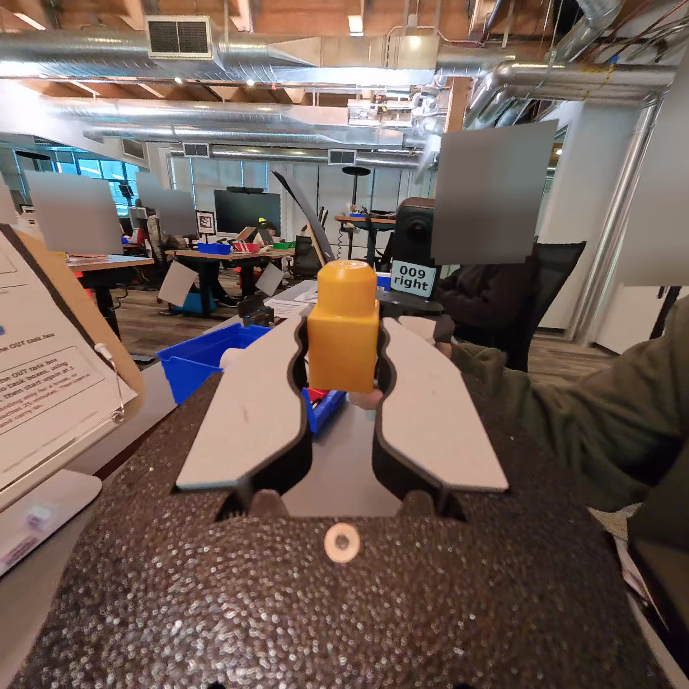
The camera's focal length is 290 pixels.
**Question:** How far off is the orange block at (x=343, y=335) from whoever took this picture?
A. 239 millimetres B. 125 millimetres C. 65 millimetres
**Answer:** B

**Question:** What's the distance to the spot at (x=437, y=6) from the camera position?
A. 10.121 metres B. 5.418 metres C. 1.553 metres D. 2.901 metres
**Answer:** D

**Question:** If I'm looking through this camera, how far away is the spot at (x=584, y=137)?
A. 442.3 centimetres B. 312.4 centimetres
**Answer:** B

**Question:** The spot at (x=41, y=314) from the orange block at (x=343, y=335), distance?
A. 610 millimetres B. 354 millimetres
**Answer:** B

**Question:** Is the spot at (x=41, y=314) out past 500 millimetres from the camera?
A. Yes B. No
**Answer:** B

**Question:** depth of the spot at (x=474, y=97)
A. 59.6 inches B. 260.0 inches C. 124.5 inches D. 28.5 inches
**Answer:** C

